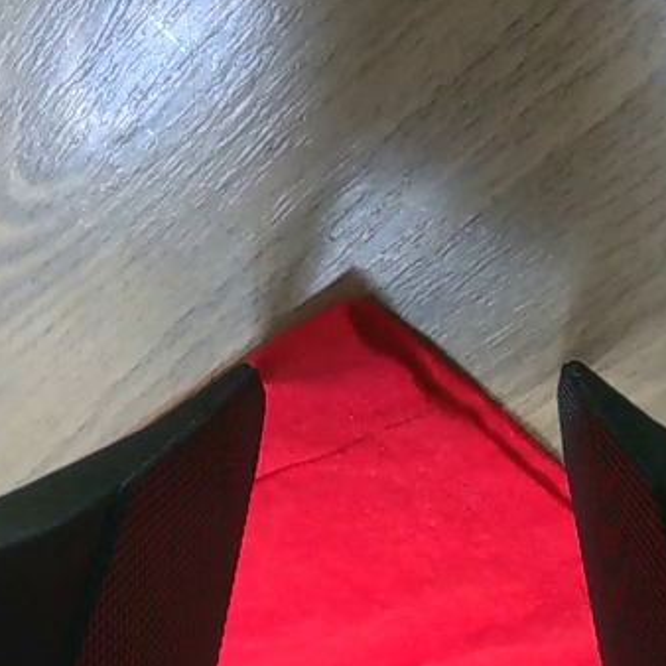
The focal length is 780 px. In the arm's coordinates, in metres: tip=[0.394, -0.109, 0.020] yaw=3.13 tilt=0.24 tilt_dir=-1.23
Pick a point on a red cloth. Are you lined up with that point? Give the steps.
Red cloth: pixel (412, 603)
Spot straight below the gripper: (407, 363)
Gap right in the image ≈ -0.002 m
Gap up in the image ≈ -0.094 m
Image right, in the arm's axes = (cos(yaw), sin(yaw)) = (cos(3.13), sin(3.13)) = (-1.000, 0.012)
Image up, in the arm's axes = (-sin(yaw), cos(yaw)) = (-0.012, -1.000)
Move = gap right × image right + gap up × image up = -0.002 × (-1.000, 0.012) + (-0.094) × (-0.012, -1.000) = (0.003, 0.094) m
New position = tip + move = (0.394, -0.109) + (0.003, 0.094) = (0.397, -0.015) m
Length of the move = √(0.003² + 0.094²) = 0.094 m
Lined up (within 0.02 m)? 0.094 ≥ 0.02, so no
